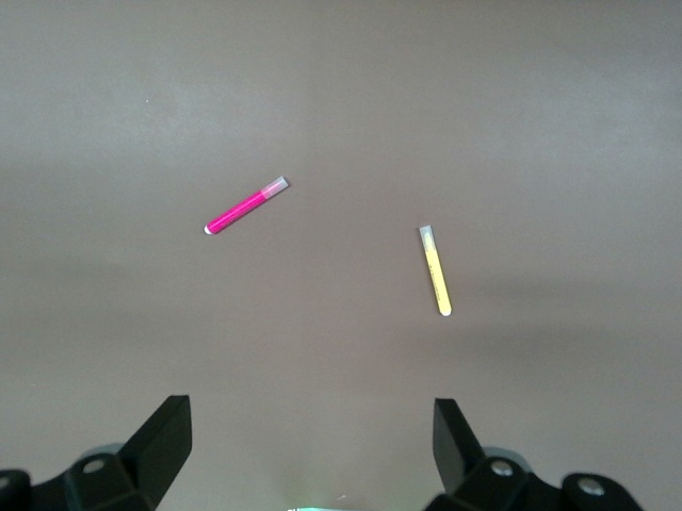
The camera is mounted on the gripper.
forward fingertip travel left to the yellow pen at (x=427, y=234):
0.42 meters
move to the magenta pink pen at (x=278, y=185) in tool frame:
Left 0.08 meters / up 0.11 meters / forward 0.42 meters
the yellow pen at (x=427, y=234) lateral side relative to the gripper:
Right
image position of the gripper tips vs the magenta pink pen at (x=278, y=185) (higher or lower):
Lower
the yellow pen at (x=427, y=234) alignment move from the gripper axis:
Right 0.13 meters / up 0.04 meters
